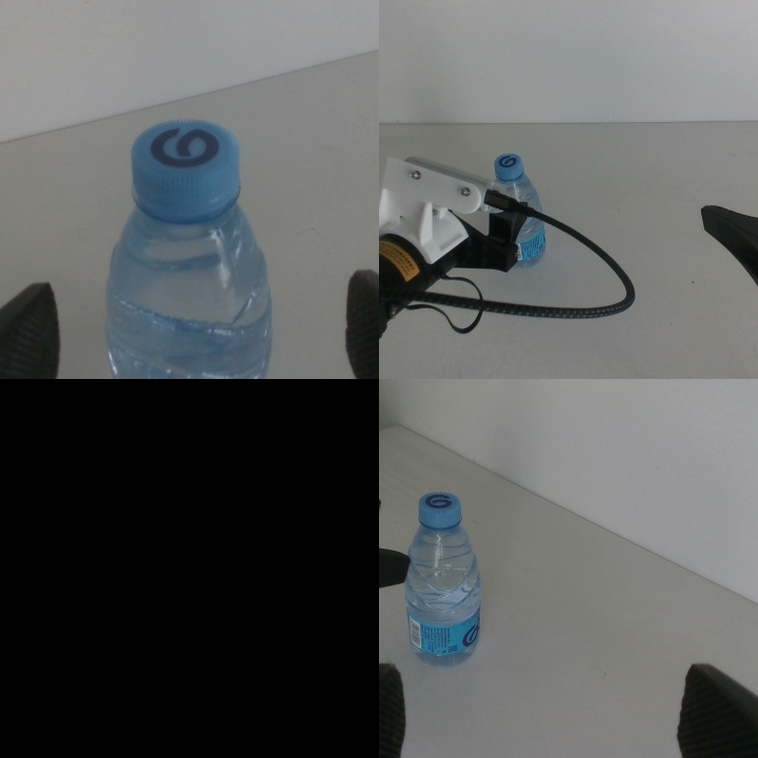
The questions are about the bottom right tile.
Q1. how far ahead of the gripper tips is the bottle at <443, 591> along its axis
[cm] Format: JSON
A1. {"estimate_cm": 23.8}

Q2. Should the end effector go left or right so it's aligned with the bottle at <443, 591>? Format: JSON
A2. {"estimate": "left"}

